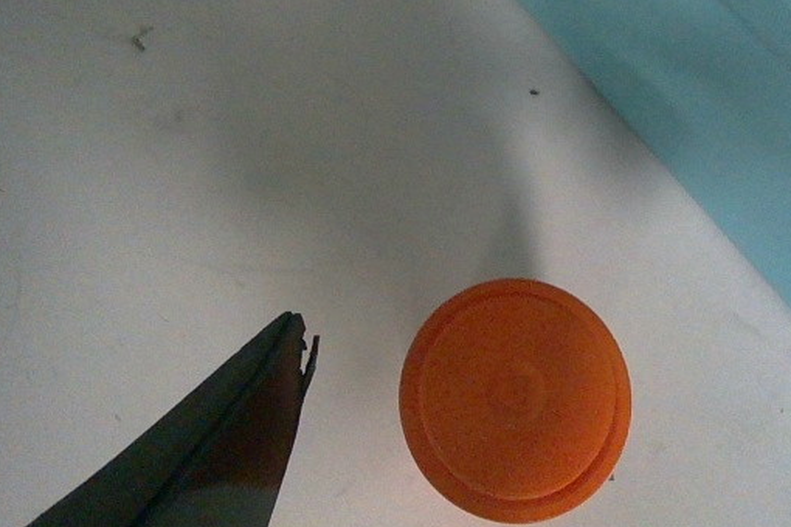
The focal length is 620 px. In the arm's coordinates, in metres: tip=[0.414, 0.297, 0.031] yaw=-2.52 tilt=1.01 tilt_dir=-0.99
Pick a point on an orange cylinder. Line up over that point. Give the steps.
Orange cylinder: pixel (517, 396)
Spot straight below the gripper: (511, 347)
Error right in the image ≈ 0.001 m
Error up in the image ≈ -0.008 m
Image right, in the arm's axes = (cos(yaw), sin(yaw)) = (cos(-2.52), sin(-2.52)) = (-0.813, -0.582)
Image up, in the arm's axes = (-sin(yaw), cos(yaw)) = (0.582, -0.813)
Move = error right × image right + error up × image up = 0.001 × (-0.813, -0.582) + (-0.008) × (0.582, -0.813) = (-0.005, 0.006) m
New position = tip + move = (0.414, 0.297) + (-0.005, 0.006) = (0.409, 0.303) m
Length of the move = √((-0.005)² + 0.006²) = 0.008 m
Already lined up (within 0.02 m)? 0.008 < 0.02, so yes
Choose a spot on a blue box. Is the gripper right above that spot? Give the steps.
Blue box: pixel (728, 109)
Spot straight below the gripper: (511, 347)
Error right in the image ≈ 0.065 m
Error up in the image ≈ 0.074 m
Image right, in the arm's axes = (cos(yaw), sin(yaw)) = (cos(-2.52), sin(-2.52)) = (-0.813, -0.582)
Image up, in the arm's axes = (-sin(yaw), cos(yaw)) = (0.582, -0.813)
Move = error right × image right + error up × image up = 0.065 × (-0.813, -0.582) + 0.074 × (0.582, -0.813) = (-0.010, -0.098) m
New position = tip + move = (0.414, 0.297) + (-0.010, -0.098) = (0.404, 0.199) m
Length of the move = √((-0.010)² + (-0.098)²) = 0.099 m
Lined up (within 0.02 m)? 0.099 ≥ 0.02, so no
